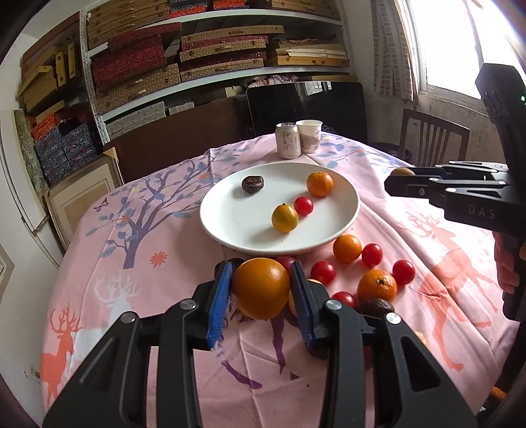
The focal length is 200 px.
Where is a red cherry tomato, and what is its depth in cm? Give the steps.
Position in the image: (303, 205)
Opposite edges: (298, 197), (309, 214)
Span in pixels = sqrt((309 - 298)^2 + (214 - 197)^2) = 20 px
Real span: about 3.1 cm
Distance from the camera = focal length * real span / span in pixels = 200 * 3.1 / 20 = 31.0 cm
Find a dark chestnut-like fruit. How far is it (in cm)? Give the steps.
Position in the image: (252, 185)
Opposite edges: (241, 184), (263, 184)
Span in pixels = 263 - 241 = 22 px
Real span: about 4.3 cm
Distance from the camera = focal length * real span / span in pixels = 200 * 4.3 / 22 = 39.1 cm
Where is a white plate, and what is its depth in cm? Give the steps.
Position in the image: (230, 224)
Opposite edges: (199, 212), (360, 204)
Span in pixels = sqrt((360 - 199)^2 + (212 - 204)^2) = 161 px
Real span: about 24.5 cm
Distance from the camera = focal length * real span / span in pixels = 200 * 24.5 / 161 = 30.4 cm
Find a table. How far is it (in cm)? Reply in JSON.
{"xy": [138, 270], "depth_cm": 27.1}
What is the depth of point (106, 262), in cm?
29.0
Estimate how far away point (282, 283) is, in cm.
10.8
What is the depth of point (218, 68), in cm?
96.5
